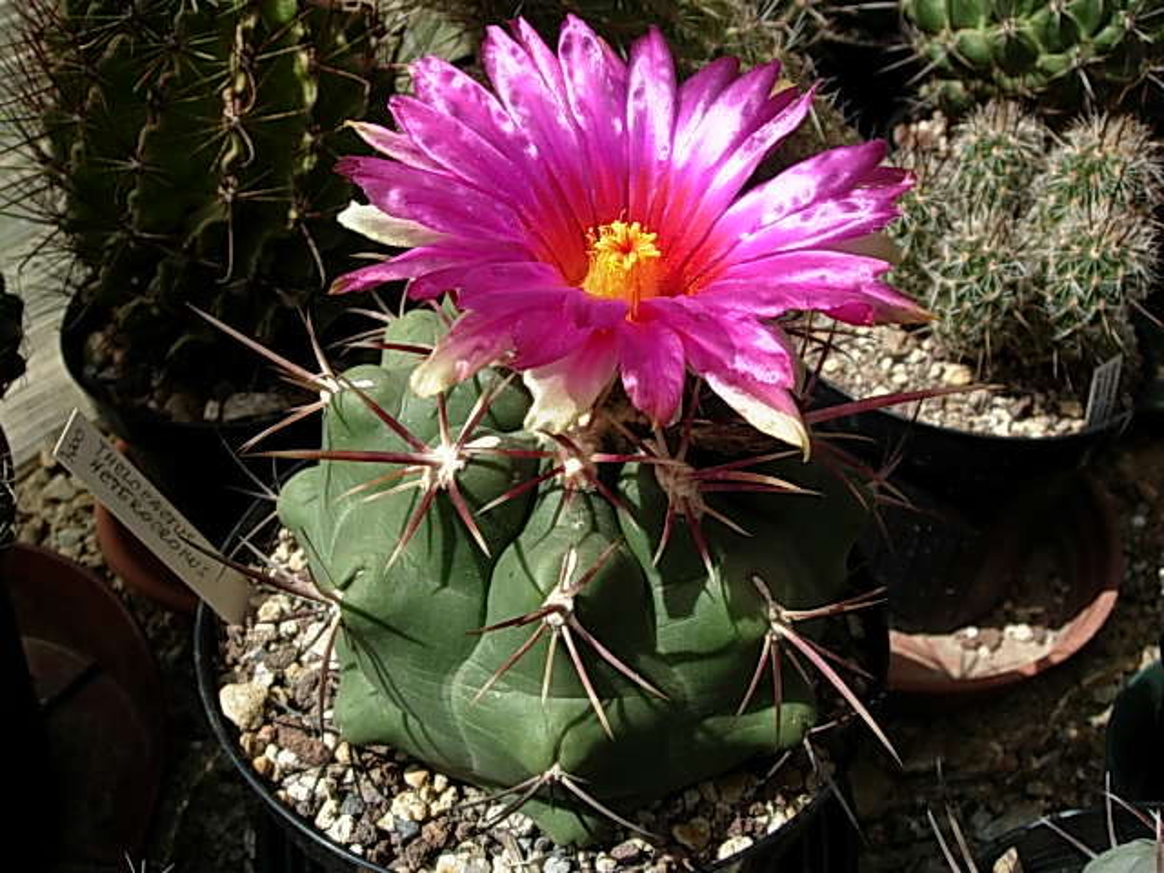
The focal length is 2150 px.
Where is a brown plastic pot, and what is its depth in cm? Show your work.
Pixel: (1008, 557)
Endpoints: (908, 692), (1115, 519)
Size in pixels = sqrt((1115 - 908)^2 + (692 - 519)^2) = 270 px
True size ≈ 6.5 cm
Distance = focal length * true size / size in pixels = 2150 * 6.5 / 270 = 51.8 cm
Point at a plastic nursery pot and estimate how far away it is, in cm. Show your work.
Pixel: (966, 455)
Endpoints: (828, 426), (1086, 462)
Size in pixels = sqrt((1086 - 828)^2 + (462 - 426)^2) = 260 px
True size ≈ 5.8 cm
Distance = focal length * true size / size in pixels = 2150 * 5.8 / 260 = 48.0 cm
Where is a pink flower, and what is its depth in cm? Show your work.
Pixel: (617, 224)
Endpoints: (339, 164), (923, 317)
Size in pixels = sqrt((923 - 339)^2 + (317 - 164)^2) = 604 px
True size ≈ 8.8 cm
Distance = focal length * true size / size in pixels = 2150 * 8.8 / 604 = 31.3 cm
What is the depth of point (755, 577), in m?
0.332
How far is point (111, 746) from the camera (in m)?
0.465
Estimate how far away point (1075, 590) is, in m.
0.525
